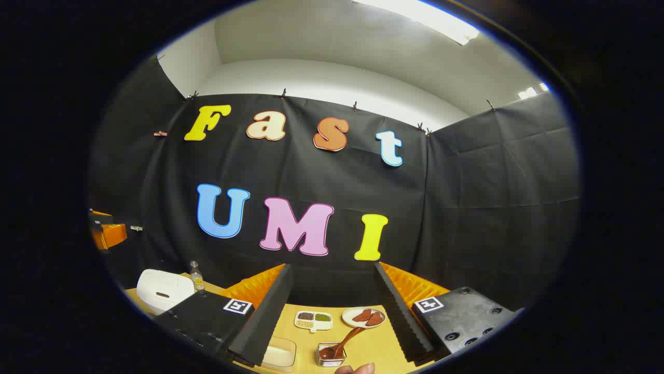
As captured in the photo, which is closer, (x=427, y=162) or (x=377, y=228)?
(x=377, y=228)

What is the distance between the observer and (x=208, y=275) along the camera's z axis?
633 millimetres

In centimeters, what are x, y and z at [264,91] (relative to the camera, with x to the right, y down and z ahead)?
(-50.4, -82.1, 93.7)

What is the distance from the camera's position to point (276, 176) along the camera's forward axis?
0.83 metres

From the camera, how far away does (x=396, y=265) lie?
860 millimetres

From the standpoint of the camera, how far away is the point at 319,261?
789 millimetres

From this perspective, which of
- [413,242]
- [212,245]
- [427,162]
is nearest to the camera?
[212,245]

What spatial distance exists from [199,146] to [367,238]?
1181 mm

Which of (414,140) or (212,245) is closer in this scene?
(212,245)

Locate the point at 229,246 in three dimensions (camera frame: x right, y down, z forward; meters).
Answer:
(-0.551, 0.342, 0.712)

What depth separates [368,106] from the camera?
45.82 inches

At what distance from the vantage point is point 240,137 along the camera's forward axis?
82.2 cm

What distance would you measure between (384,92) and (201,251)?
205.2 centimetres

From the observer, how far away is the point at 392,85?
142.2 cm

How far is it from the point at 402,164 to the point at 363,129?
1.196 feet

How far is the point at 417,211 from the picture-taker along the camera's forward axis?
956 millimetres

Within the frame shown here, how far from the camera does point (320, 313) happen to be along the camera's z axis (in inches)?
21.72

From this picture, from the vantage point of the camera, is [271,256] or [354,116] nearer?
[271,256]

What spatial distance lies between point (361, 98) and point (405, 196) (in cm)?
96.1

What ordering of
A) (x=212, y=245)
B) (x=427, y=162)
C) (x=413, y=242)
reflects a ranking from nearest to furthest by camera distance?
(x=212, y=245) → (x=413, y=242) → (x=427, y=162)

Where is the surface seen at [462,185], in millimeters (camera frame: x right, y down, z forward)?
(769, -35, 763)

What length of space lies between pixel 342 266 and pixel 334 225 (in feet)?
0.86

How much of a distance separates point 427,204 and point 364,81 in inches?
55.57
